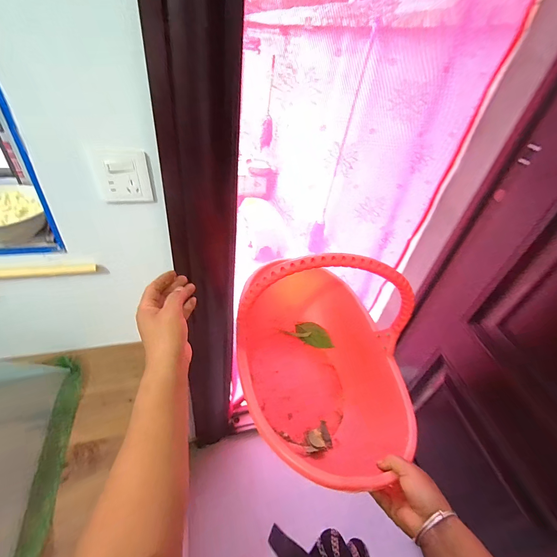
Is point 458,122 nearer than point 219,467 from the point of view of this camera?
Yes

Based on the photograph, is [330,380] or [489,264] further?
[489,264]

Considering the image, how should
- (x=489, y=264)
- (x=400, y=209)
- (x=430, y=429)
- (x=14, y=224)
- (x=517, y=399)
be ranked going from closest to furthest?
(x=14, y=224)
(x=517, y=399)
(x=489, y=264)
(x=430, y=429)
(x=400, y=209)

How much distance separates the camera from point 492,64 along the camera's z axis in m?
0.88

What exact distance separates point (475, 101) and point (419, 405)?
40.53 inches

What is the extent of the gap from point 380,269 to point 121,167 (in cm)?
47.3

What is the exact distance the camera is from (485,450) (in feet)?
2.61

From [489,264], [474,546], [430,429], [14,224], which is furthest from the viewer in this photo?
[430,429]

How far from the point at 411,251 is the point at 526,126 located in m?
0.60

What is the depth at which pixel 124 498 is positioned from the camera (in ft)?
0.90

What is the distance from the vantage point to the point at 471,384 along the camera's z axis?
84.9cm

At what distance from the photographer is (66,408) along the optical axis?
2.063 ft

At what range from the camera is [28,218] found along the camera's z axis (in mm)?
540

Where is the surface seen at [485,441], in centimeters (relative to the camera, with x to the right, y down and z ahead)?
(57.3, 45.2, 79.6)

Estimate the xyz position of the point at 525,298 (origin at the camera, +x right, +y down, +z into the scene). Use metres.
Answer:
(0.615, 0.051, 0.715)

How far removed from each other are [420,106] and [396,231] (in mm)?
472

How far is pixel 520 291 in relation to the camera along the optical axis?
714 mm

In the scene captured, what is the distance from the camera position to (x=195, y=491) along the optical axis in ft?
3.73

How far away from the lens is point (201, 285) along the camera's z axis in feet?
2.30

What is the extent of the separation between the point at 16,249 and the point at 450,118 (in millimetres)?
1234

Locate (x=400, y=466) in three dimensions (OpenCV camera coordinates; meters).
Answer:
(0.172, 0.265, 0.404)

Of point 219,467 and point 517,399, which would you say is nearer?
point 517,399

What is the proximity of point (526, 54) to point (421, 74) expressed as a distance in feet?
0.92
